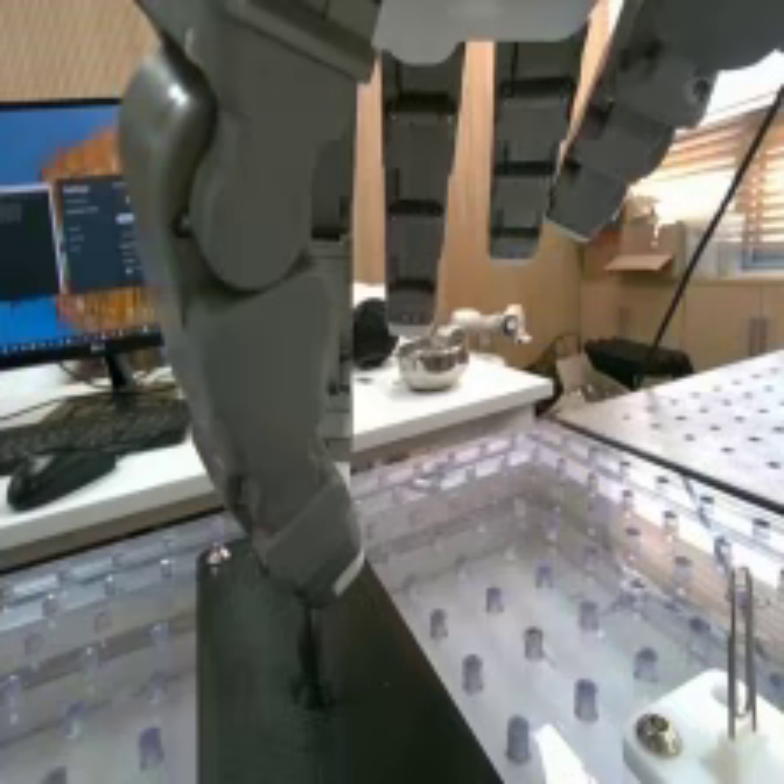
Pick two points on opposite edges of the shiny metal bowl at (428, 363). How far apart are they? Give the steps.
True size ≈ 11.0 cm
Edge pixels: (401, 373), (467, 351)
Size in pixels = √((467 - 401)² + (373 - 351)²) = 70 px
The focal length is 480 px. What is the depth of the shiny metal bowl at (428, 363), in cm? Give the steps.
Distance = focal length × true size / size in pixels = 480 × 11.0 / 70 = 75.4 cm
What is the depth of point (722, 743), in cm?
11.3
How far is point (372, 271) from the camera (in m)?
2.593
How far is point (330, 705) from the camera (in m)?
0.140
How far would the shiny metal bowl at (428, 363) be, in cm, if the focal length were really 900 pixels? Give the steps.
Distance = focal length × true size / size in pixels = 900 × 11.0 / 70 = 141.4 cm
